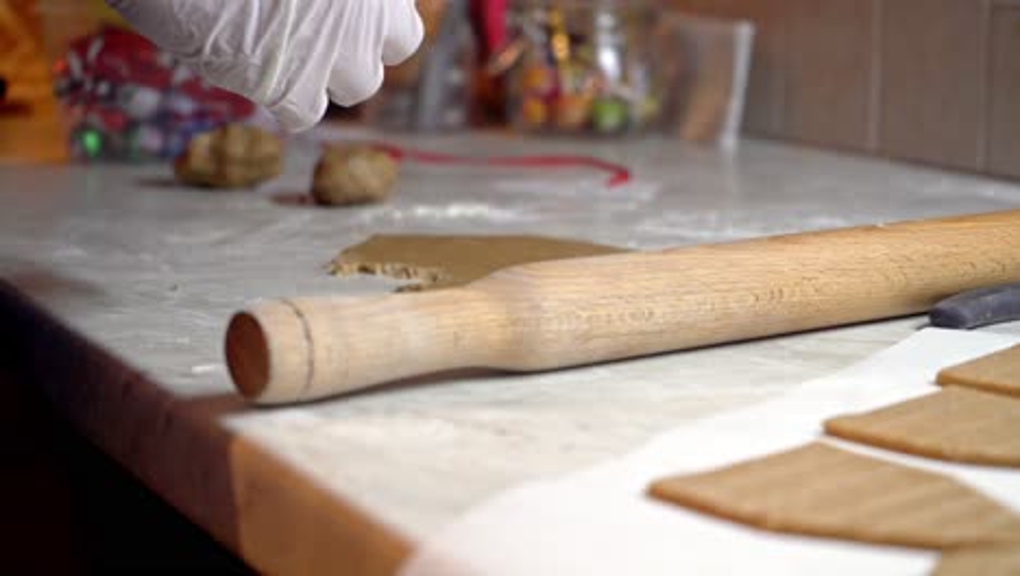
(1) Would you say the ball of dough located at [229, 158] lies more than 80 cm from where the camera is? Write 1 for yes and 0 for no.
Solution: 1
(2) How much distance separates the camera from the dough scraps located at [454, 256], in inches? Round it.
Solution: Its depth is about 51 in.
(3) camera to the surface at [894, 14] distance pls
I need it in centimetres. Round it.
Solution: Estimated at 168 cm.
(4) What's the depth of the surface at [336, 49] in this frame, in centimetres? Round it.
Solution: It's roughly 113 cm from the lens.
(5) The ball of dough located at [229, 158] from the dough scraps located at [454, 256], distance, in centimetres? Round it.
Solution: About 28 cm.
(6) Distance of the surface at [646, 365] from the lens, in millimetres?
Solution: Looks like 1097 mm.
